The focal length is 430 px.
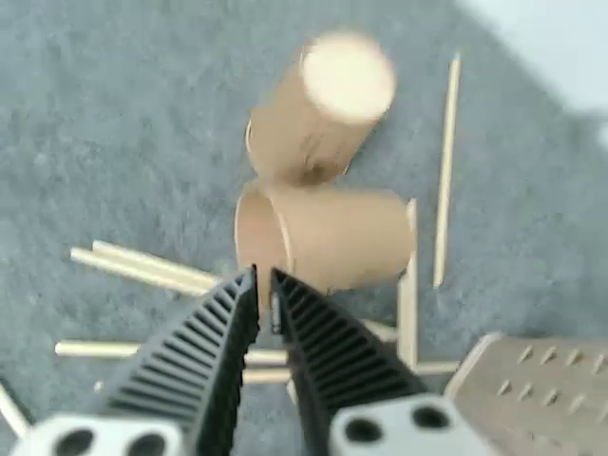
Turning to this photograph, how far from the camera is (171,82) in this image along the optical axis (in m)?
0.276

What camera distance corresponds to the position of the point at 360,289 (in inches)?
10.97

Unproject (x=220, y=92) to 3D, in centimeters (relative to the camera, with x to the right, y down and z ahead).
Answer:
(-5.4, -9.1, 28.4)

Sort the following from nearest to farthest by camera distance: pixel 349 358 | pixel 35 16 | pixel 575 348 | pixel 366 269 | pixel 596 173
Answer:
pixel 349 358
pixel 366 269
pixel 575 348
pixel 35 16
pixel 596 173

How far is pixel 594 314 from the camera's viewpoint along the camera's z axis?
327 mm

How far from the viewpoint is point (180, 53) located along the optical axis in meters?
0.283

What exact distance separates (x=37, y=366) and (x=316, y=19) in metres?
0.288

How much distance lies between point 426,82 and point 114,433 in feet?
1.080

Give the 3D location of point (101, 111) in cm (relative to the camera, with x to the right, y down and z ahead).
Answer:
(-12.1, -7.1, 25.9)

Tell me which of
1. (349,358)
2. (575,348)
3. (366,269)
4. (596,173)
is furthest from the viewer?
(596,173)

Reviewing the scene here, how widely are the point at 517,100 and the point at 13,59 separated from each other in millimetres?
364

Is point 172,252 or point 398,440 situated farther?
point 172,252

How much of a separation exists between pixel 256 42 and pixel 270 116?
0.288 feet

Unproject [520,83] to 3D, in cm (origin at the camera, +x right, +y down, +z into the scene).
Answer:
(18.4, -12.4, 36.4)

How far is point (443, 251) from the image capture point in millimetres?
303

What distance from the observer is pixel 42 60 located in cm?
25.7

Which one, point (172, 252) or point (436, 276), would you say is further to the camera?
point (436, 276)

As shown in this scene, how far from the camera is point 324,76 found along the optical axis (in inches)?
8.24

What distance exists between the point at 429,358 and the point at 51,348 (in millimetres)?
222

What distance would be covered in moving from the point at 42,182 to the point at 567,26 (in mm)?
399

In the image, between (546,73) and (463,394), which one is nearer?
(463,394)

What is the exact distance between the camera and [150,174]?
0.258 m

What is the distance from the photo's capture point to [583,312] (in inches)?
12.79
